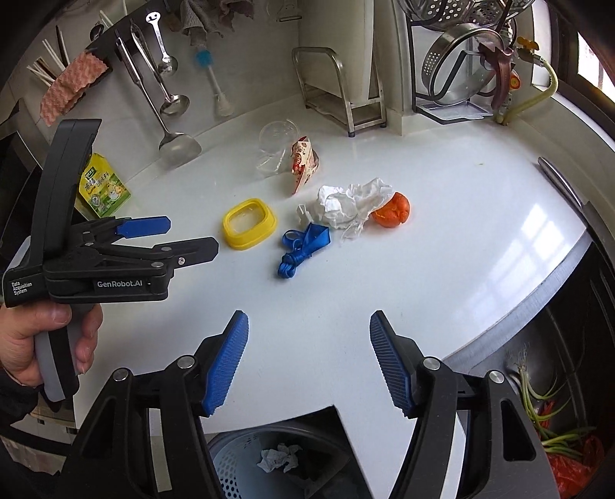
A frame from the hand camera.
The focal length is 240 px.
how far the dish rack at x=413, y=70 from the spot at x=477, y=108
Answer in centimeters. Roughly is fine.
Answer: 16 centimeters
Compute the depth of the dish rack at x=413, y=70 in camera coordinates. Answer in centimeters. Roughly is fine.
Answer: 26 centimeters
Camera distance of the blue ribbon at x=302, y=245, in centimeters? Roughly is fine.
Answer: 25 centimeters
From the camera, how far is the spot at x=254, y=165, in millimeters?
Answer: 389 millimeters
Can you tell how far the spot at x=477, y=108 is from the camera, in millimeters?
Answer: 291 millimeters
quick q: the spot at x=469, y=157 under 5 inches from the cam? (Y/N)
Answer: N
